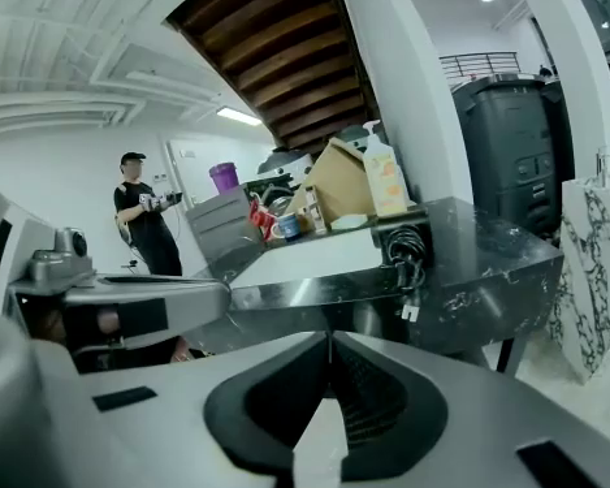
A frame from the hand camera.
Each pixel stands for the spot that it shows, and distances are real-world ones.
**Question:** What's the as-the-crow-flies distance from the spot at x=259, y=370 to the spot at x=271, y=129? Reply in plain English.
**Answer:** Approximately 109.5 inches.

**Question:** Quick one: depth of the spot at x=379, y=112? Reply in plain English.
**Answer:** Looks like 88.4 inches.

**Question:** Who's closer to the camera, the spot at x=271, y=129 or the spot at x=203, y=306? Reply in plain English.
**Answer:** Pretty sure it's the spot at x=203, y=306.

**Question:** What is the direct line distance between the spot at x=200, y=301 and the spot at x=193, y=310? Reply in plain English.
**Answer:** Around 0.3 inches, point to point.

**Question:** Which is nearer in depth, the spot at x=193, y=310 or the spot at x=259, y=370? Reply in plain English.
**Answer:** Looks like the spot at x=259, y=370.

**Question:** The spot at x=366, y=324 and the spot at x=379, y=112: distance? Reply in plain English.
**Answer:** Straight line: 113.8 inches.

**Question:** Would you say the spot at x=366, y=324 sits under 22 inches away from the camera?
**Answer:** Yes

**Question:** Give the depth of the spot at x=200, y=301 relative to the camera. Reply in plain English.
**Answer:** Estimated at 4.9 inches.

